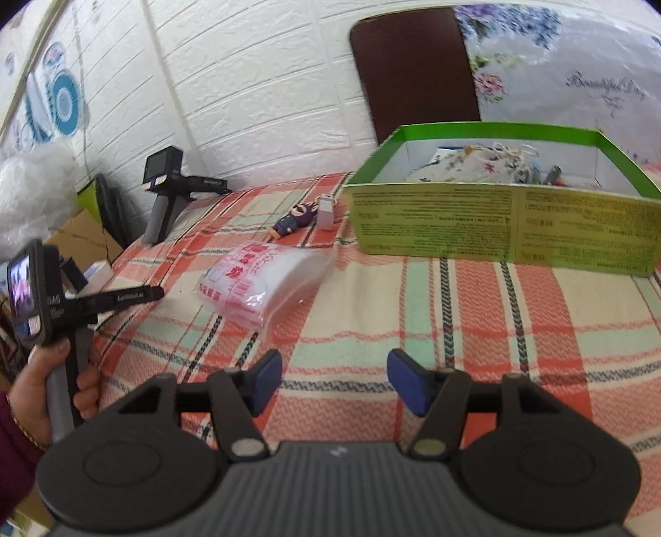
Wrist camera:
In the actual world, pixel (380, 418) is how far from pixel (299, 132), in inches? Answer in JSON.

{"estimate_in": 18.9}

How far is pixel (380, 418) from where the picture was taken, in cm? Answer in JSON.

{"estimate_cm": 15.3}

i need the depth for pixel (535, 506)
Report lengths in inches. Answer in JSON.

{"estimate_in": 1.3}

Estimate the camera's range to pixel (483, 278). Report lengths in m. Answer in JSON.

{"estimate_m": 0.214}

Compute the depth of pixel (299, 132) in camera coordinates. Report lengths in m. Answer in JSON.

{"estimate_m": 0.485}

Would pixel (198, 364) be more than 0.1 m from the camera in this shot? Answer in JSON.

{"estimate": true}

